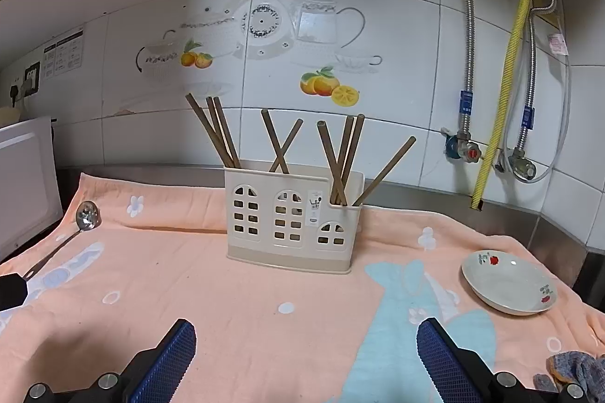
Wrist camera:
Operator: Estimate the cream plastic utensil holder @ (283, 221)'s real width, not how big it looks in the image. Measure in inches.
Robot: 7.5 in
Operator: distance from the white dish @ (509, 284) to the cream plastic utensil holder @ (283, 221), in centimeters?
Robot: 39.7 cm
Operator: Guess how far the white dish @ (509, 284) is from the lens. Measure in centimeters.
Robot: 39.6 cm
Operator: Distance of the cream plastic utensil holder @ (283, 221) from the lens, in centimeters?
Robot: 39.3 cm
